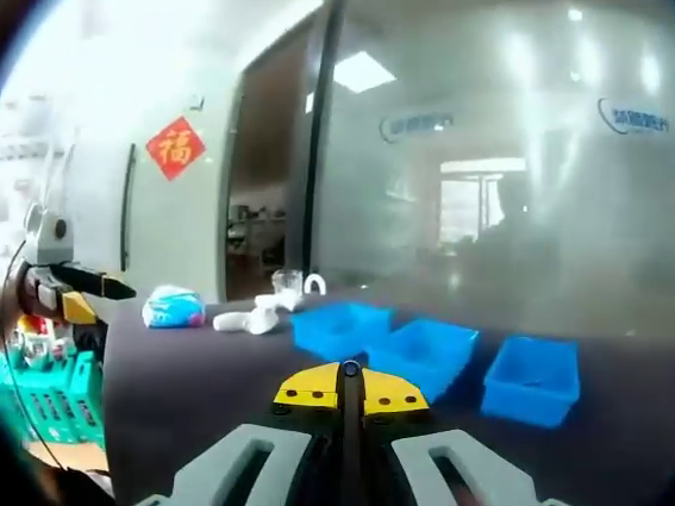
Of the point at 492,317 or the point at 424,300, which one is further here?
the point at 424,300

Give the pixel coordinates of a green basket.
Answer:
(36, 412)

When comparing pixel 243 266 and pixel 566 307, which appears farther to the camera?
pixel 243 266

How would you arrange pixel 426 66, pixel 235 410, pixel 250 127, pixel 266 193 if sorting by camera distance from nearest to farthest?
pixel 235 410 → pixel 426 66 → pixel 266 193 → pixel 250 127

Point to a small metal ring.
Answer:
[350,368]

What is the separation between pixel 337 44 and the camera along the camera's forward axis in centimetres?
81.6

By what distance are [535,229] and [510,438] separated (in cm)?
44.9

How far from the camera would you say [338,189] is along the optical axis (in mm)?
833

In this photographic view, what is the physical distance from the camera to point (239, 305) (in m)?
0.633

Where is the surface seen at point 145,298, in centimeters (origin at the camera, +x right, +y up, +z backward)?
(-125.5, -29.6, -127.6)

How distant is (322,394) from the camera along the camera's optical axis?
3.03 inches

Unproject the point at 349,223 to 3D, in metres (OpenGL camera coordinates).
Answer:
(0.038, 0.095, -0.807)

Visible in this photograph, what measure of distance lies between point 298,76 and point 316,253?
93.8 centimetres

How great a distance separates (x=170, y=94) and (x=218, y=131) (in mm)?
484

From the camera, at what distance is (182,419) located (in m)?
0.191

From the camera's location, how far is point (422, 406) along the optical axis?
7.0 centimetres

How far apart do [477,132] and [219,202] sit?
1.551m

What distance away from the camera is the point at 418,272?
648mm

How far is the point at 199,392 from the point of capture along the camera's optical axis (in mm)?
249
